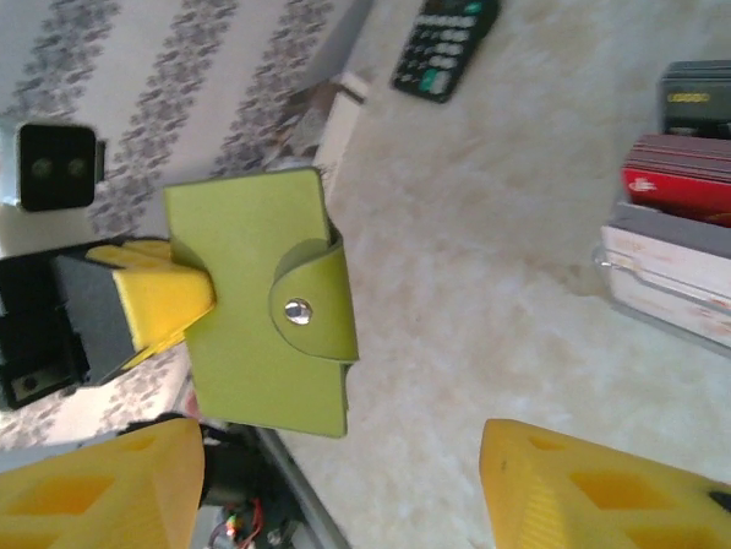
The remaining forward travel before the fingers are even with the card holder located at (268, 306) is 9.5 cm.
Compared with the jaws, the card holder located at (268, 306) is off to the left.
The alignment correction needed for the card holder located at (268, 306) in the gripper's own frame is 2.8 cm left and 2.6 cm down.
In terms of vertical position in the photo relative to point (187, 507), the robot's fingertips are further up.
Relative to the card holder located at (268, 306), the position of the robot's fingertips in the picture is lower.
